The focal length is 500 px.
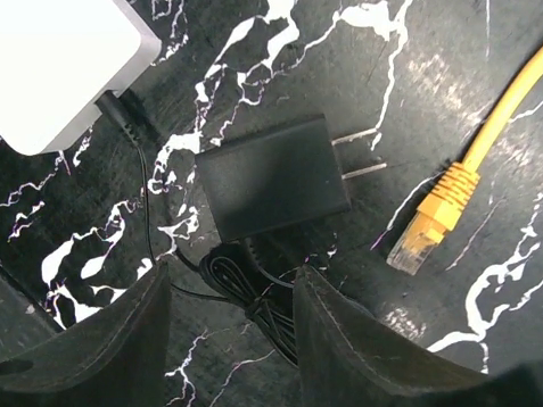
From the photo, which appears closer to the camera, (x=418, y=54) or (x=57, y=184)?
(x=418, y=54)

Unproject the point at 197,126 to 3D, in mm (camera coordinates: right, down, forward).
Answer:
(-30, -31, 199)

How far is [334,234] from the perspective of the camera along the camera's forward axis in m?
0.199

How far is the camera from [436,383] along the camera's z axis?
0.064 meters

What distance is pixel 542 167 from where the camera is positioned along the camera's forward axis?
18.4 cm

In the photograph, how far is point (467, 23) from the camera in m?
0.178

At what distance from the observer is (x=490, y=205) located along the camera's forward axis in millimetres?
189

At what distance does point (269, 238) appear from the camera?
0.203 metres

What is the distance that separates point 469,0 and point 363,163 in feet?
0.218

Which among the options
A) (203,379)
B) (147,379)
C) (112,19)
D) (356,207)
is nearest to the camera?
(147,379)

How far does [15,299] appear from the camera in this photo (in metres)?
0.230

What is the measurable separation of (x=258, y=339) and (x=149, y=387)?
0.101m

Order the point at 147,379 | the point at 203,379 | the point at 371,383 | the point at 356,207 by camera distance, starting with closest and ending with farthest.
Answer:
the point at 371,383
the point at 147,379
the point at 356,207
the point at 203,379

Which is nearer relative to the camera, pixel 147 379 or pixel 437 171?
pixel 147 379

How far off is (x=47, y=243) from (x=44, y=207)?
1.7 centimetres

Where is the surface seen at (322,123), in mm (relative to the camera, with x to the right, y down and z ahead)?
(17, -27, 166)

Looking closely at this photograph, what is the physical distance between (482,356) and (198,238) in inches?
4.85

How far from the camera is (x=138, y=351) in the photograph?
3.99 inches

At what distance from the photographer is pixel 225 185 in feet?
0.577

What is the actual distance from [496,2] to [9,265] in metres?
0.229

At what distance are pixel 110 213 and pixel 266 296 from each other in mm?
77

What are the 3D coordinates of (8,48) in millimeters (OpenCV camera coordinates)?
(-99, -59, 180)

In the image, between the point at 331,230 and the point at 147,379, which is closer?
the point at 147,379
